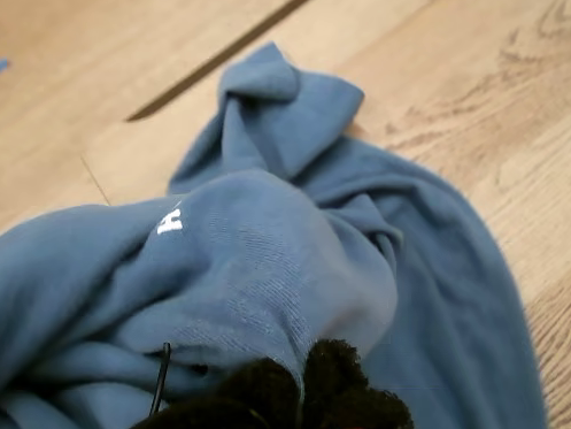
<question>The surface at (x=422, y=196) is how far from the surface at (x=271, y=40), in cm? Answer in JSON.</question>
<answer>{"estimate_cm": 19.1}</answer>
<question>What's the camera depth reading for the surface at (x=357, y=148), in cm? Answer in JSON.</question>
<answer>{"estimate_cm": 28.0}</answer>
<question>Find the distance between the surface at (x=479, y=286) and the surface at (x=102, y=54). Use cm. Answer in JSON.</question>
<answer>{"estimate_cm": 37.9}</answer>
